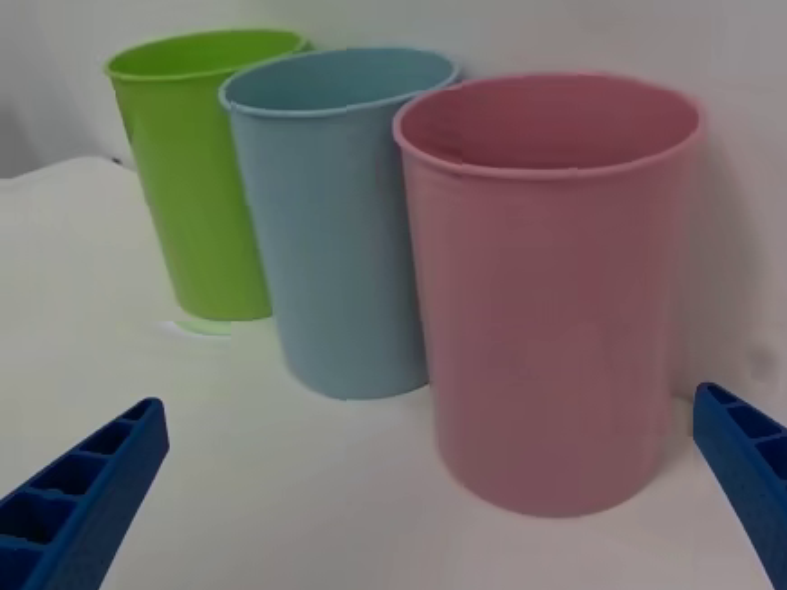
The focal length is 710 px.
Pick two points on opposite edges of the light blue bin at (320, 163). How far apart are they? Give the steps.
Real size ~ 26.0 cm
Edges: (339, 51), (339, 397)
Size in the image = 397 - 51 = 346 px
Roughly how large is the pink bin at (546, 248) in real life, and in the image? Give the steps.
Real size ~ 26.4 cm
Edges: (548, 74), (548, 515)
Size in the image = 515 - 74 = 441 px
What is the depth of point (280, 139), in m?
0.427
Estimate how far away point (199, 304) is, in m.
0.615
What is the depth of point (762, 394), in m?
0.457
